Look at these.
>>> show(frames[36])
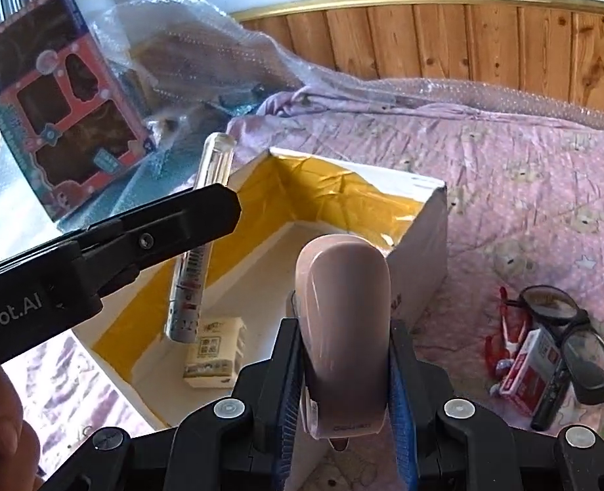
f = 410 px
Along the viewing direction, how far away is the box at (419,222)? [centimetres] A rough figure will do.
32 cm
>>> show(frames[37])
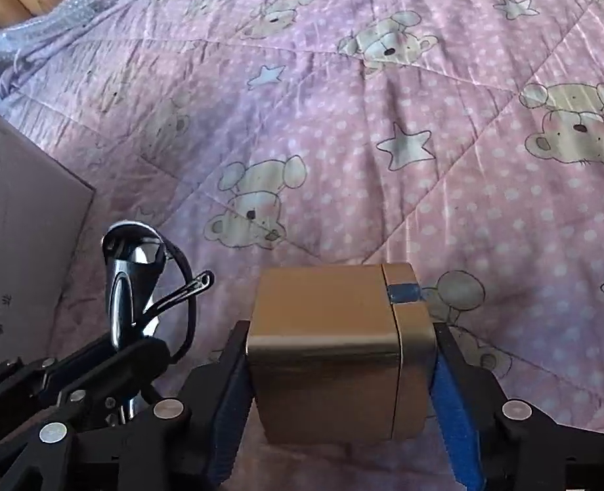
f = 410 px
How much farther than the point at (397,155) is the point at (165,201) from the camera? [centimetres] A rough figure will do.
6 cm
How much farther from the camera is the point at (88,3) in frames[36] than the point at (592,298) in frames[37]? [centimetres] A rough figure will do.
67 cm
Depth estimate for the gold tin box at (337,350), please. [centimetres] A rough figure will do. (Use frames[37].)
10 cm
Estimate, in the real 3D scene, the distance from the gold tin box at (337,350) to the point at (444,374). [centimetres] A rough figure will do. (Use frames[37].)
3 cm
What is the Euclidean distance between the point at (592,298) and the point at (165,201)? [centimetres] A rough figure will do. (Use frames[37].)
24 cm
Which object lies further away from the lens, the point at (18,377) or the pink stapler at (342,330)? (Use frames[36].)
The point at (18,377)
